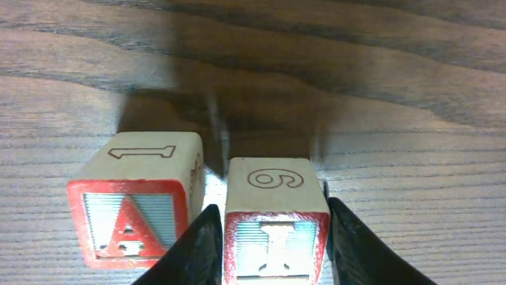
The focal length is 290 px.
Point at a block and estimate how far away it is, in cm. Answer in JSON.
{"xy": [137, 190], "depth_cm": 7.6}
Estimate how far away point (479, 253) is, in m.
0.131
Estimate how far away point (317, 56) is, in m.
0.095
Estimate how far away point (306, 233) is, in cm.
8.0
